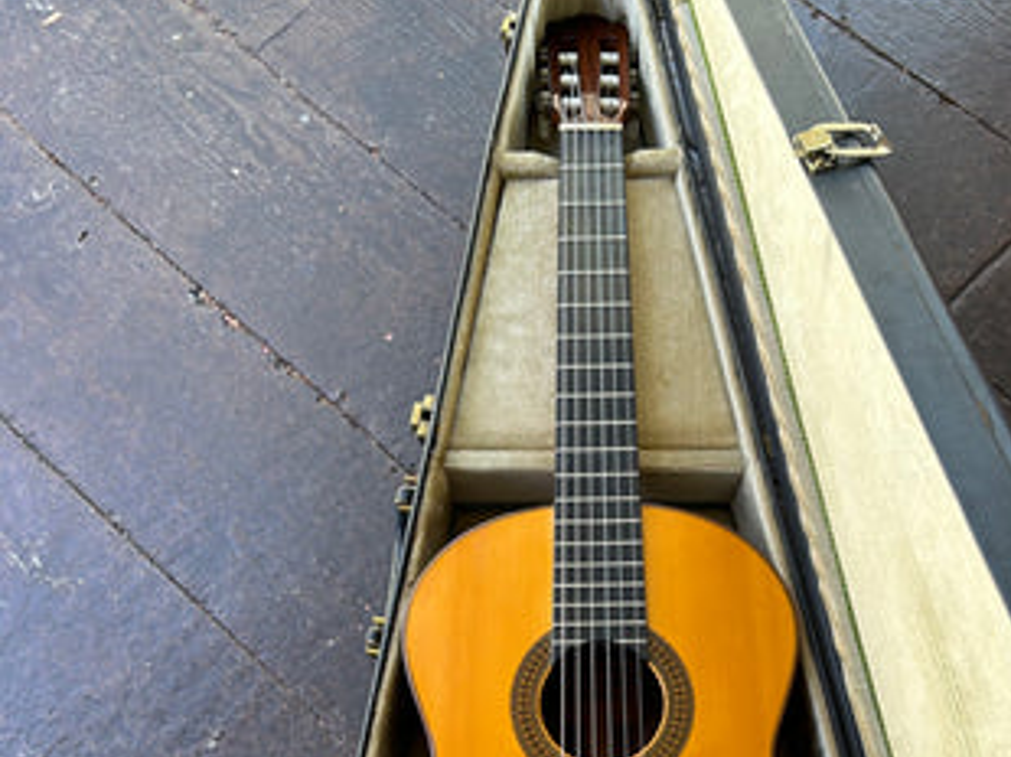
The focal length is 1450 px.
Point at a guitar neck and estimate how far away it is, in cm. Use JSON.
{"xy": [595, 406], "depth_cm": 113.8}
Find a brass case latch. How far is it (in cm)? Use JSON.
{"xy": [839, 145], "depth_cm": 103.5}
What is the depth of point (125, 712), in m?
1.283
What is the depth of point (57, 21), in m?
1.529
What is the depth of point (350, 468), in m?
1.376
